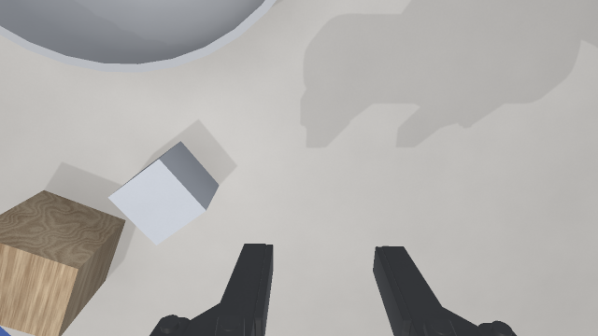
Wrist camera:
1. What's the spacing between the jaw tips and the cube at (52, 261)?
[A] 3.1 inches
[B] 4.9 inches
B
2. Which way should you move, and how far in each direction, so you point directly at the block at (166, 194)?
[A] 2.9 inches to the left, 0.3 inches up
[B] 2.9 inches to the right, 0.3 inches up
A
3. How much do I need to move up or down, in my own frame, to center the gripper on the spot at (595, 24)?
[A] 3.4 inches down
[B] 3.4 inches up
B
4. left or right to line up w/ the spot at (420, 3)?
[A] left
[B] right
B
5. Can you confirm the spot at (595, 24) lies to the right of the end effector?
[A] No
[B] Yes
B
